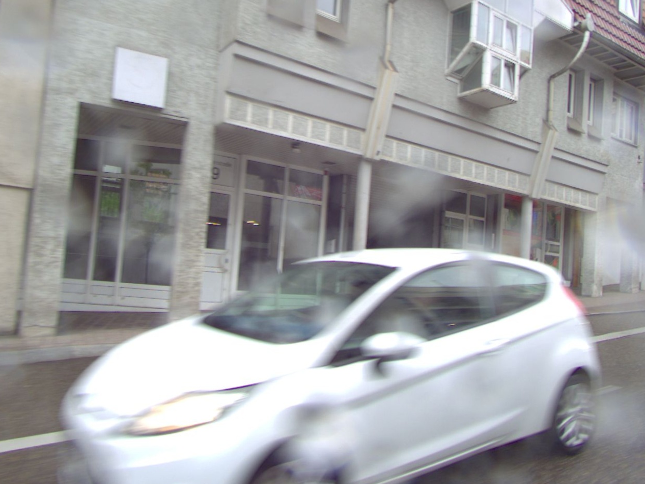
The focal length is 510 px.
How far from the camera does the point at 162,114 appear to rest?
319 inches

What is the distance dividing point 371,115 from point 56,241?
604cm

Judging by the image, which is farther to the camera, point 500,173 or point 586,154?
point 586,154

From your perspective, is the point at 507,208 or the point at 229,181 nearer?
the point at 229,181

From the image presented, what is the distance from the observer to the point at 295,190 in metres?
13.7

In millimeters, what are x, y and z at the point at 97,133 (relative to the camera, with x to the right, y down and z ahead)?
(-4507, -2077, 9822)

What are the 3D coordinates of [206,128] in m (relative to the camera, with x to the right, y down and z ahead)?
(-1.98, -1.85, 8.48)

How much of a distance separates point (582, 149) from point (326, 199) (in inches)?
289

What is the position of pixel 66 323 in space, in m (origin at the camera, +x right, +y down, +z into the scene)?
(-4.22, 1.30, 8.11)

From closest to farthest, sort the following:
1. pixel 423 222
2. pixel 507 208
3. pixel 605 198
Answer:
pixel 423 222
pixel 507 208
pixel 605 198

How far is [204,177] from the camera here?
27.7 ft

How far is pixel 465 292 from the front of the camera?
3.83m

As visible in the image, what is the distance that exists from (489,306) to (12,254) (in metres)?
6.85

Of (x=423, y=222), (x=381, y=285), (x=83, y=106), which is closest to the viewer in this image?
(x=381, y=285)

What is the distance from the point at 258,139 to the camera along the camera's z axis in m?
9.77

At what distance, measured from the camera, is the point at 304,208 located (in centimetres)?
1334

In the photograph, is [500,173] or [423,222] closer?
[500,173]

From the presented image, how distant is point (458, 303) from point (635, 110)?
16382 mm

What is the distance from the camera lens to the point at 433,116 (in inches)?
436

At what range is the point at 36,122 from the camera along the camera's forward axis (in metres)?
7.35

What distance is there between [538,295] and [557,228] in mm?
15602

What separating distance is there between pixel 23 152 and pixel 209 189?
380 cm

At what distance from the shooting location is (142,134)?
32.6 ft
